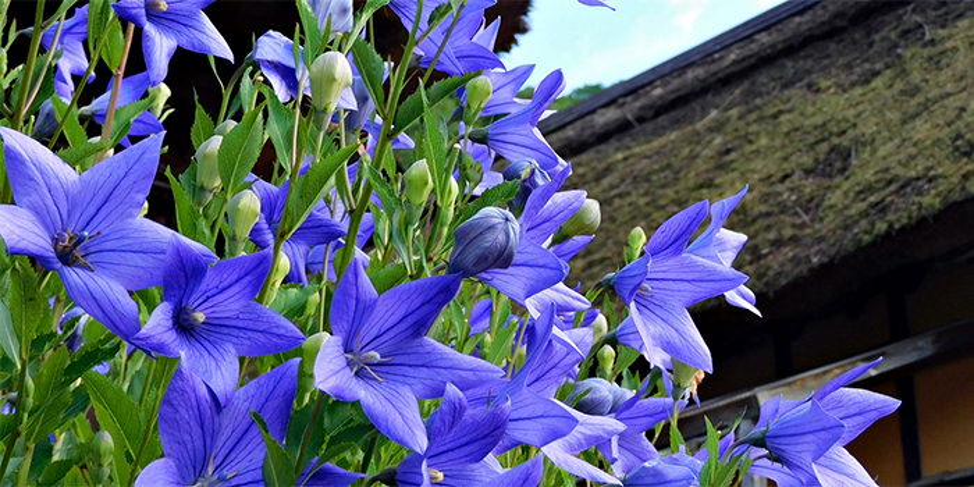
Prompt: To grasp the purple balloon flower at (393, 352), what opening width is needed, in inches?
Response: Roughly 2.4 inches.

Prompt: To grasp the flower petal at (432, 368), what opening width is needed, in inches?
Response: Roughly 0.7 inches.

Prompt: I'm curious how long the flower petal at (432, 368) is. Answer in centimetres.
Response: Roughly 4.1 centimetres.

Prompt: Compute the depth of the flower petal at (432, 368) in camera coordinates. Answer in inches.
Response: Roughly 17.9 inches.

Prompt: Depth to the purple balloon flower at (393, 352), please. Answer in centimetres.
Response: Roughly 46.4 centimetres.

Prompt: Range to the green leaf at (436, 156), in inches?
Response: Roughly 18.8 inches.

